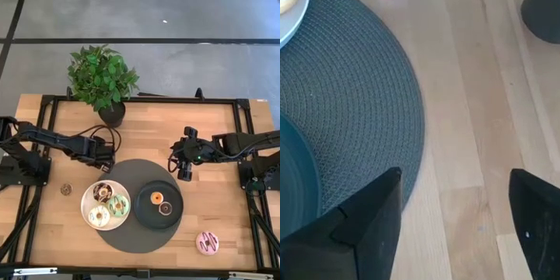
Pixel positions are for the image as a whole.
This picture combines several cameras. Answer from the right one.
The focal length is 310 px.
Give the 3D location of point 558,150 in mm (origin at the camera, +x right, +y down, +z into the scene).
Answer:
(149, 12, 328)

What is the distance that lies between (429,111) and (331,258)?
27.2 centimetres

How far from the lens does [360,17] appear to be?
334 millimetres

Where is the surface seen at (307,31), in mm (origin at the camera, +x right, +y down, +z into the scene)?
(-115, -110, 315)

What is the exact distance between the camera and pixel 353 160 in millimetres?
280

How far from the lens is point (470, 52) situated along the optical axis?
1.150ft

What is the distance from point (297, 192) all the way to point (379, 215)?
0.200 metres

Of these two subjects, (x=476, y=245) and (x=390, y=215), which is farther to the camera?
(x=476, y=245)

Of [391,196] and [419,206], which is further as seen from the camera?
[419,206]

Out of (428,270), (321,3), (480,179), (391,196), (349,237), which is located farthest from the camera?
(321,3)

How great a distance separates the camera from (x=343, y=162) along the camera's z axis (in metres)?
0.278

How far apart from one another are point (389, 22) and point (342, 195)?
0.645 feet

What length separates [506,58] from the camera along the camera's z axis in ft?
1.174

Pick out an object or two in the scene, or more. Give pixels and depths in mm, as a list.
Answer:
- round grey mat [347, 109]: 295 mm

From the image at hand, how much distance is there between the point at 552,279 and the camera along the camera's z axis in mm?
78

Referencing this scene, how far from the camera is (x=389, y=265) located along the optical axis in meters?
0.090

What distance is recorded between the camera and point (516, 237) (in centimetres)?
28.6

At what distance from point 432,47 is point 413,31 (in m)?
0.029
